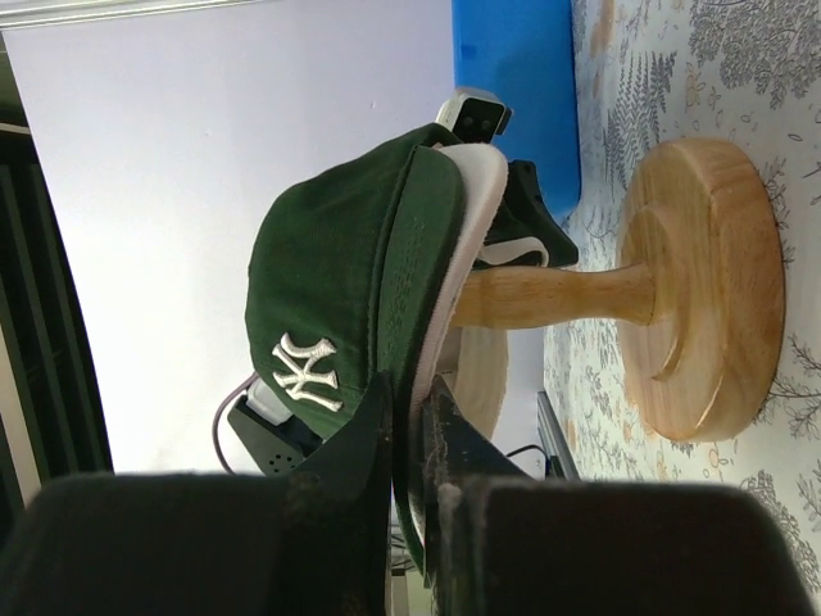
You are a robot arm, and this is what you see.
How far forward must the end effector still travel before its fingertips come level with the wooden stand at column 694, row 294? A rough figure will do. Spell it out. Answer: Six centimetres
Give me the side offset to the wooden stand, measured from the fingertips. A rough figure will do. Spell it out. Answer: Right: twelve centimetres
